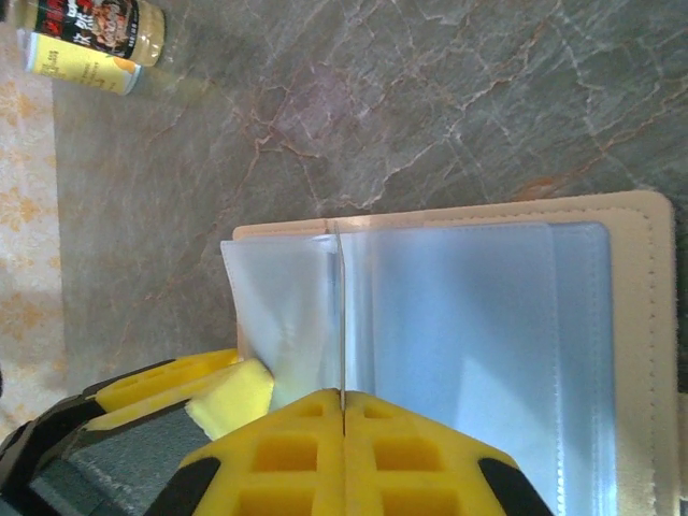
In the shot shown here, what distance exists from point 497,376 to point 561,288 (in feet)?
0.095

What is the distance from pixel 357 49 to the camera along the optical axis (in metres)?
0.148

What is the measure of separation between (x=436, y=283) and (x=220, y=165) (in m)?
0.144

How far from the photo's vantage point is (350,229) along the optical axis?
0.492 ft

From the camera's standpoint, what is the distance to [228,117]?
212mm

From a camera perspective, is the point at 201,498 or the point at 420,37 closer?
the point at 201,498

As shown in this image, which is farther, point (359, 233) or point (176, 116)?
point (176, 116)

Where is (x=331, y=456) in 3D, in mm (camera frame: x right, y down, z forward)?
(-3, 31, 65)

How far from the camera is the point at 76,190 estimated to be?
1.449ft

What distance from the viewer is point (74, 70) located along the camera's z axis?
283mm

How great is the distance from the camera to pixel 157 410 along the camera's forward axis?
141 millimetres

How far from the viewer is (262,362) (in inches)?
6.89

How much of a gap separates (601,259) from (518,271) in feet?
0.062

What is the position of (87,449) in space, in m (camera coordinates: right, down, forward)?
(-0.078, 0.058, 0.124)

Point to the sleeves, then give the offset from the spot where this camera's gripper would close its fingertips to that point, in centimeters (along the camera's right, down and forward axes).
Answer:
(462, 323), offset (3.1, -1.6, 2.3)

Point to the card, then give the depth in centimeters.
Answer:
[341,312], 15.1 centimeters

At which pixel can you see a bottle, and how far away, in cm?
[91, 30], 24.5 cm

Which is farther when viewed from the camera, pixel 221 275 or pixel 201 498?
pixel 221 275

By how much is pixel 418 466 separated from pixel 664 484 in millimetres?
55

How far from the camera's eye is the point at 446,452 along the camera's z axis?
0.066 meters
